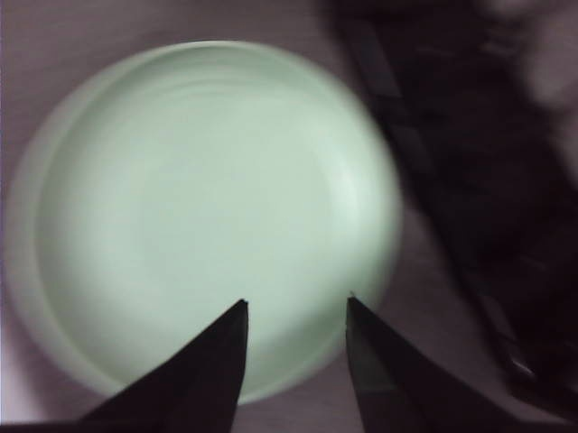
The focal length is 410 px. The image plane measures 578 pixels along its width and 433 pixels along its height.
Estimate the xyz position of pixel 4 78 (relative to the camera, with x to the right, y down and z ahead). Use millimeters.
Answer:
(-177, -83, 246)

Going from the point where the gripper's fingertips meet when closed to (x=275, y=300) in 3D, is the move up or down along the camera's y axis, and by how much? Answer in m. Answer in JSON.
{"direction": "down", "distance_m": 0.025}

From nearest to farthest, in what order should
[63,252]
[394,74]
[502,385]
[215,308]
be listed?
[63,252] < [215,308] < [394,74] < [502,385]

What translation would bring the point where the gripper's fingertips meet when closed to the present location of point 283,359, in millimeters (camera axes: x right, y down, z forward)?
(-9, 56, 118)

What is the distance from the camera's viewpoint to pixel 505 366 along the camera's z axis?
0.287m

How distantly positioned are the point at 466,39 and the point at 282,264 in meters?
0.205

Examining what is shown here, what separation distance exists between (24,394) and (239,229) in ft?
0.507

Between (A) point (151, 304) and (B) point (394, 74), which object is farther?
(B) point (394, 74)

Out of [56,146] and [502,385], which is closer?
[56,146]

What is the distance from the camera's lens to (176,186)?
0.254m

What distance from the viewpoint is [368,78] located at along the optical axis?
0.949 feet

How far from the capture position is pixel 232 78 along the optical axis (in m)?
0.260

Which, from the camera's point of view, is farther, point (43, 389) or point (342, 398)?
point (342, 398)

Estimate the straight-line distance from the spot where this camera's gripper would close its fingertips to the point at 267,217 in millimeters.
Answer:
146

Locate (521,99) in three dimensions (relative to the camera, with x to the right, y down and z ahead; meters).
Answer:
(0.161, -0.083, 0.293)

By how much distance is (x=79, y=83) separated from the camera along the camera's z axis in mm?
255

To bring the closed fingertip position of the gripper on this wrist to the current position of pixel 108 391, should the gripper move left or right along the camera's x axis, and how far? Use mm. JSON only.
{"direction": "left", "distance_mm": 99}

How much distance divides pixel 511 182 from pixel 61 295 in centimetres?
30.4

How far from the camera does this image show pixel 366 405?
10.0cm

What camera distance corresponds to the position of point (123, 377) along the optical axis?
217mm

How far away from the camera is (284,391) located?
0.859ft

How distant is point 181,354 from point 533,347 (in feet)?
0.887

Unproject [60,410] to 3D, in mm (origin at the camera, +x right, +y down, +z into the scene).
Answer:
(-137, 114, 236)

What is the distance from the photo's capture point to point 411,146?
0.277 metres

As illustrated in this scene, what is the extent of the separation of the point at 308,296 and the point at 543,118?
0.213 metres

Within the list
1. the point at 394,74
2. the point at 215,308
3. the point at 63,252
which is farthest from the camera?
the point at 394,74

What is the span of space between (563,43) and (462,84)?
0.420 feet
